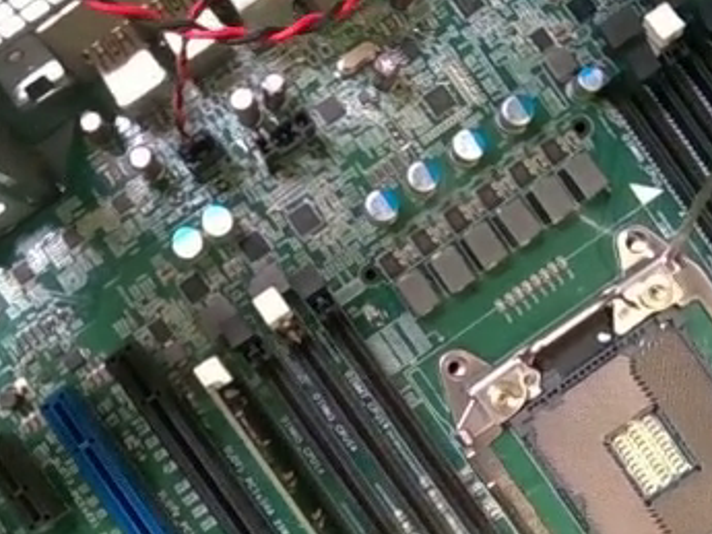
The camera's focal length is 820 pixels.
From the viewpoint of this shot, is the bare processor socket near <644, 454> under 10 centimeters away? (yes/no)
No.

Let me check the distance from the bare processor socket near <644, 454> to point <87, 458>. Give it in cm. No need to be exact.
About 14 centimeters.

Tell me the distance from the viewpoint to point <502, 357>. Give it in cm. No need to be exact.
About 21 centimeters.

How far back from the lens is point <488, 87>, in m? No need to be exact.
About 0.22 meters.

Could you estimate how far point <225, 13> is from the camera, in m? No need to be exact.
About 0.20 meters.

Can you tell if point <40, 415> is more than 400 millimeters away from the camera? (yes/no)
No.

